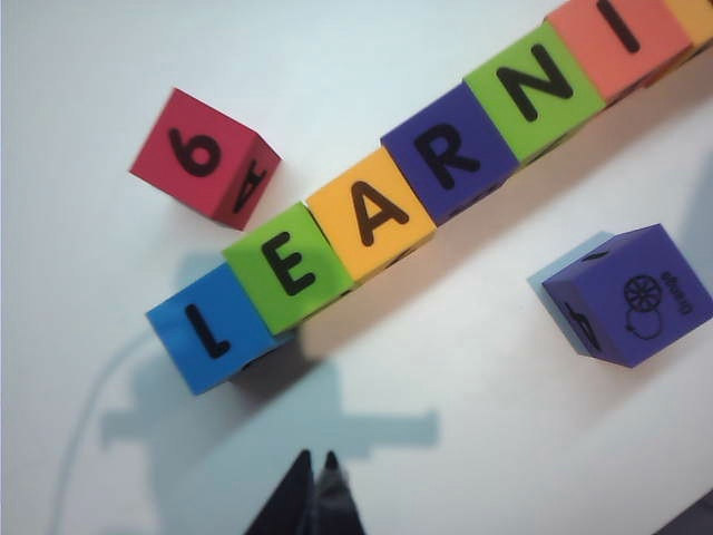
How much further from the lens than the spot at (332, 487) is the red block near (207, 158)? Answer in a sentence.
Along the optical axis, the red block near (207, 158) is offset behind the spot at (332, 487) by 17.6 centimeters.
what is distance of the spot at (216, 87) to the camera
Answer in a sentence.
The range from the camera to the spot at (216, 87) is 31.3 centimeters.
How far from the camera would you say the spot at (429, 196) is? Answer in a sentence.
In camera coordinates, the spot at (429, 196) has a depth of 24.9 centimeters.
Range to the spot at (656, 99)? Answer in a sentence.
The z-distance from the camera to the spot at (656, 99) is 28.9 centimeters.
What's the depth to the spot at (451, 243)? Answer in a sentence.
The spot at (451, 243) lies at roughly 29.9 centimeters from the camera.
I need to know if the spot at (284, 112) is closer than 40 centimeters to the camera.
Yep.
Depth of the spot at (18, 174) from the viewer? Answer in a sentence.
The depth at the spot at (18, 174) is 32.4 centimeters.
